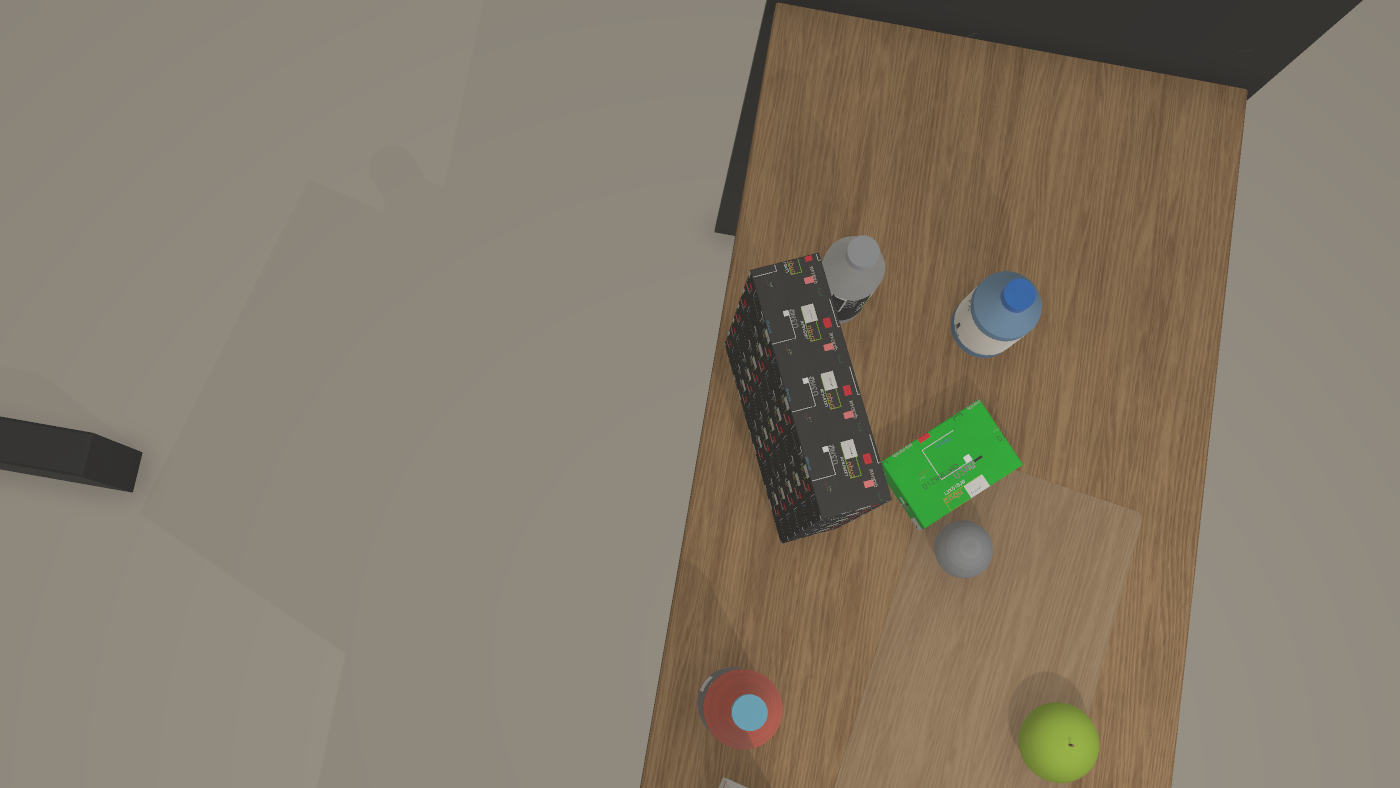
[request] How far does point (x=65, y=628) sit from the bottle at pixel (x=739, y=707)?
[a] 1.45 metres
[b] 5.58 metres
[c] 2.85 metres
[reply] [a]
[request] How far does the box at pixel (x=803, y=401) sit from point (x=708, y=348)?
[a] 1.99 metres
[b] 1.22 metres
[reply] [b]
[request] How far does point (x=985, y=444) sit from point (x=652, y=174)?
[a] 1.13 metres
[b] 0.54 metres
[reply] [a]
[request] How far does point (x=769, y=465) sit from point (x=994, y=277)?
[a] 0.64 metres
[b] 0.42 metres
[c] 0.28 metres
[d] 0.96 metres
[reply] [c]
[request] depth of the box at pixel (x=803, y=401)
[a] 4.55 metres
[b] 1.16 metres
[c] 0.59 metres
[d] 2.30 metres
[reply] [b]
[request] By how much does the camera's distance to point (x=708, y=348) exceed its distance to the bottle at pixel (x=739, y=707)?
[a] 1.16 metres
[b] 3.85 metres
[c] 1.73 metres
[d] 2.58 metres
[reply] [a]
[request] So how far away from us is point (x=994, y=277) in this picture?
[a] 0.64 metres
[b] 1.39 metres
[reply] [b]
